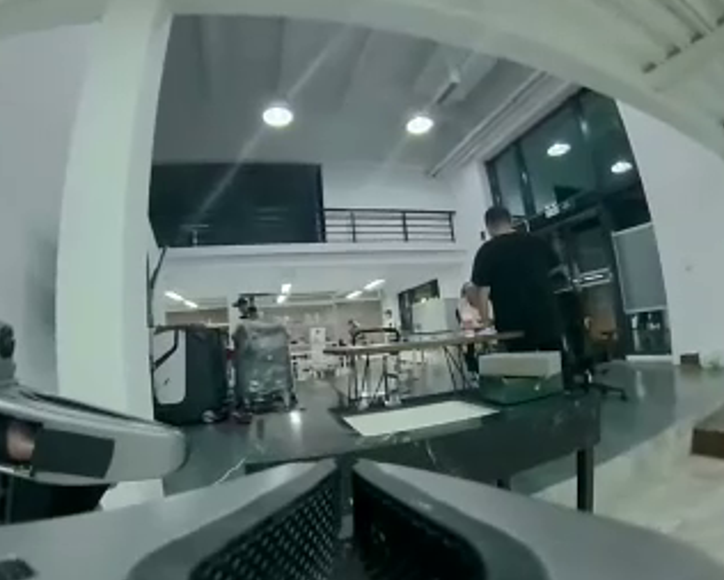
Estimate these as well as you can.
(1) Looking at this photo, would you say the table at [537, 411] is nearer to the camera than the spot at [514, 46]? True or false?
Solution: True.
(2) Between the spot at [175, 351] and the table at [537, 411], how far is it (m)?
Solution: I'd say 3.16 m.
(3) Seen from the camera, which is farther off, the spot at [468, 65] or the spot at [175, 351]?
Solution: The spot at [468, 65] is the more distant one.
(4) Which one is deeper in the image, the spot at [370, 292] or the spot at [397, 74]?
Solution: My answer is the spot at [370, 292].
(5) I'd like the distance from the camera to the spot at [441, 434]. (in m)
Solution: About 0.76 m from the camera.
(6) How far into the scene is the spot at [557, 186], counting from the camera (m)?
Solution: Maybe 5.45 m.
(7) How far does the spot at [557, 186] sit from the spot at [441, 434] (m)?
Solution: About 6.07 m apart.
